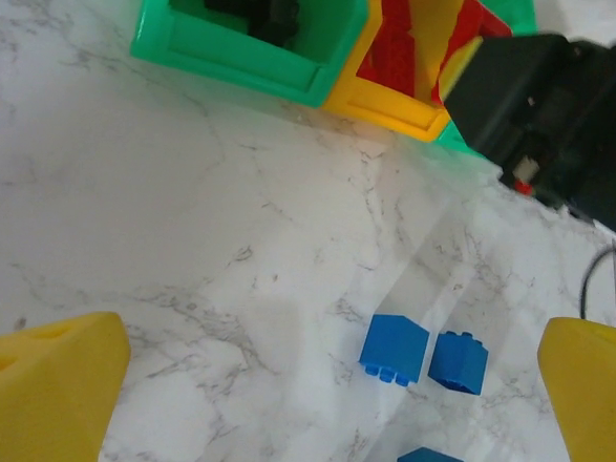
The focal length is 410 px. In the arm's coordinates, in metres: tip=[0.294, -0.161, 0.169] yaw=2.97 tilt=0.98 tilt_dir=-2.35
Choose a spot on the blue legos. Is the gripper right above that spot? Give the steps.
Blue legos: at (394, 347)
Spot straight below the gripper: (136, 317)
Error right in the image: about 0.163 m
Error up in the image: about -0.020 m
Image right, in the arm's axes = (cos(yaw), sin(yaw)) = (cos(2.97), sin(2.97)) = (-0.985, 0.171)
Image up, in the arm's axes = (-sin(yaw), cos(yaw)) = (-0.171, -0.985)
Move = error right * image right + error up * image up = 0.163 * (-0.985, 0.171) + (-0.020) * (-0.171, -0.985) = (-0.157, 0.048) m
New position = tip + move = (0.294, -0.161) + (-0.157, 0.048) = (0.137, -0.113) m
Distance to move = sqrt((-0.157)^2 + 0.048^2) = 0.164 m
Lined up (within 0.02 m)? 0.164 >= 0.02, so no
